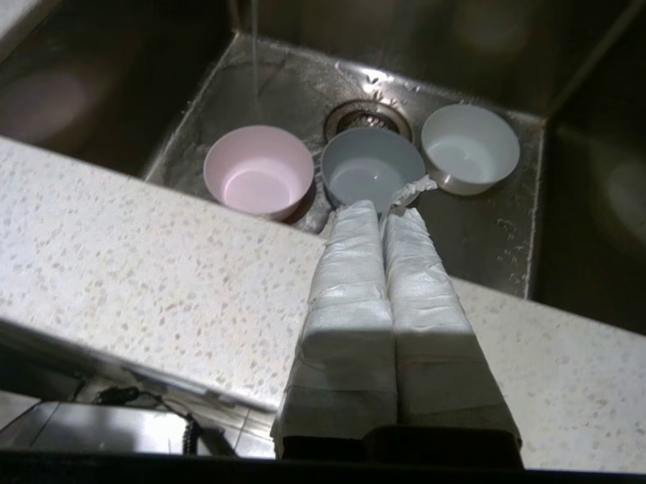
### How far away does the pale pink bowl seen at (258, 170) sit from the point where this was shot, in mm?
About 533 millimetres from the camera.

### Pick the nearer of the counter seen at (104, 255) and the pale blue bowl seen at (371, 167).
The counter, by the look of it.

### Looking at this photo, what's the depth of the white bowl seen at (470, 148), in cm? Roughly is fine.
55 centimetres from the camera.

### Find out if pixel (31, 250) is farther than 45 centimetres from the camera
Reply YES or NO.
NO.

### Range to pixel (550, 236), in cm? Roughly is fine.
About 48 centimetres.

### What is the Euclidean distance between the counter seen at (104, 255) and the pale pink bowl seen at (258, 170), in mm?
About 307 millimetres apart.

